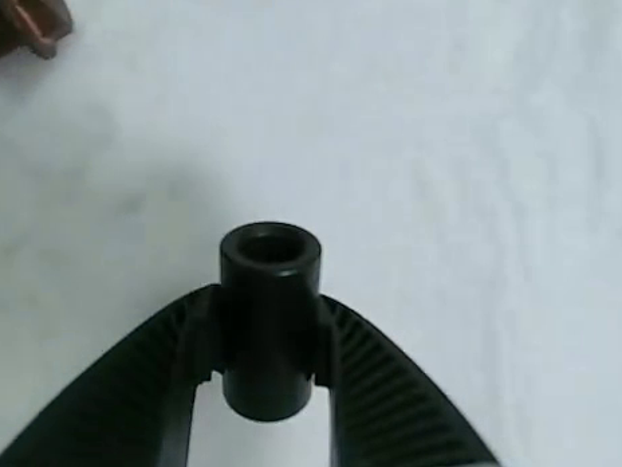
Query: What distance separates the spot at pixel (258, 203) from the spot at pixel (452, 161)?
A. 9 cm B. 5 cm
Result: B
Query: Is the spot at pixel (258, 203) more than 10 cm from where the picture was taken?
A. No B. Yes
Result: B
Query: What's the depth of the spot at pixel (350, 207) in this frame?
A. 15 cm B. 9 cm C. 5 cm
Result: A
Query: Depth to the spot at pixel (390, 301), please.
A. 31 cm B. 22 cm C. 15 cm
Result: C
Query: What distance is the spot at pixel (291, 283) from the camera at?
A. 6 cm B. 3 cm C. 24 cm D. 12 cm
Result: D
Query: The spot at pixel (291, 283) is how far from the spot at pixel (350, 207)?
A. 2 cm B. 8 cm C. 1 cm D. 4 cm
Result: D
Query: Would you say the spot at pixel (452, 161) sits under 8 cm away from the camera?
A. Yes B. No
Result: B
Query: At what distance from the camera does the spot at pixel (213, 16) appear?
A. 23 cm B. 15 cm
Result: B
